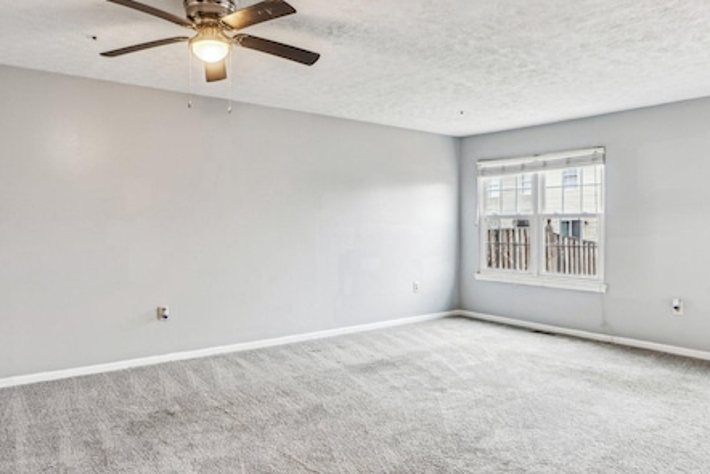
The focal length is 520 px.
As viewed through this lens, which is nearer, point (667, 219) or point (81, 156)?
point (81, 156)

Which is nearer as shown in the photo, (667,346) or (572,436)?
(572,436)

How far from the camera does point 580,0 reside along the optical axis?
9.54ft

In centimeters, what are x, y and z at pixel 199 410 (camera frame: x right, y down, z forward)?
(-105, 117, 340)

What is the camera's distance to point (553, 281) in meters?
6.19

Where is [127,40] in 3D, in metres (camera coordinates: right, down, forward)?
(-1.53, -1.32, 3.36)

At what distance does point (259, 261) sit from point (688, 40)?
385 cm

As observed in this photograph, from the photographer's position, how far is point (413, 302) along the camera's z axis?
6.66 m

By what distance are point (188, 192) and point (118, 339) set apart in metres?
1.45

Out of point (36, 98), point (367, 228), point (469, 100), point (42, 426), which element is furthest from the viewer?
point (367, 228)

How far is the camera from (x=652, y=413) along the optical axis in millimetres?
3576

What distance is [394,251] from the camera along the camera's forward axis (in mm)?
6440

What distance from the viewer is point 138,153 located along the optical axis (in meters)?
4.40

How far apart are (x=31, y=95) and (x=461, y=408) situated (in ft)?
13.0

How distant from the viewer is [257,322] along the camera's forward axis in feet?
17.0

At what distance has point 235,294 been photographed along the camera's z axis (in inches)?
198

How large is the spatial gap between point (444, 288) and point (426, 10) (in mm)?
4567

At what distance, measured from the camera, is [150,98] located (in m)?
4.45

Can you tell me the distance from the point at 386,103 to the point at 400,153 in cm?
133

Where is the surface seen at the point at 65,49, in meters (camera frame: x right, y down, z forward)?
(-2.02, -1.31, 3.46)

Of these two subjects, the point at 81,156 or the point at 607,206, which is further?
the point at 607,206

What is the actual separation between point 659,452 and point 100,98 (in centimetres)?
462

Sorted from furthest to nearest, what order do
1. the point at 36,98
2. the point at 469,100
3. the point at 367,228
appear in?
the point at 367,228, the point at 469,100, the point at 36,98
